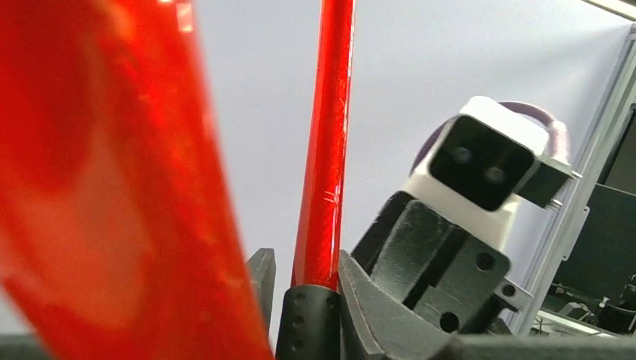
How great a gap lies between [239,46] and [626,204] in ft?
2.456

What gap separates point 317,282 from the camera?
4.86 inches

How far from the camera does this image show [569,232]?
72.7 cm

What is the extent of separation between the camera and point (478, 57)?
667mm

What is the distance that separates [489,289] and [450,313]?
21 millimetres

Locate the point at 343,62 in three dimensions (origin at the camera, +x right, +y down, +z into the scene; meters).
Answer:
(0.009, -0.043, 0.159)

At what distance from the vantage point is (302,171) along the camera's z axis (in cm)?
67.0

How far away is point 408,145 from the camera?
0.679 m

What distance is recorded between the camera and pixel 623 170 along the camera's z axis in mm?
4240

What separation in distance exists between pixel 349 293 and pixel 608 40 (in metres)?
0.771

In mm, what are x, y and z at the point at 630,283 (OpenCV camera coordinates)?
(594, 197, 812)

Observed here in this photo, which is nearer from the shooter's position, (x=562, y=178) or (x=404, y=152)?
(x=562, y=178)

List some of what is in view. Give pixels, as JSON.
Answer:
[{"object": "red cable", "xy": [329, 127]}]

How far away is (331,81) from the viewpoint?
6.13 inches

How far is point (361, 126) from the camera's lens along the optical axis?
664 mm

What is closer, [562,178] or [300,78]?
[562,178]

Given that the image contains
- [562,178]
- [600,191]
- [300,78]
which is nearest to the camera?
[562,178]

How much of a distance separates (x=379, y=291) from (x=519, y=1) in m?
0.688
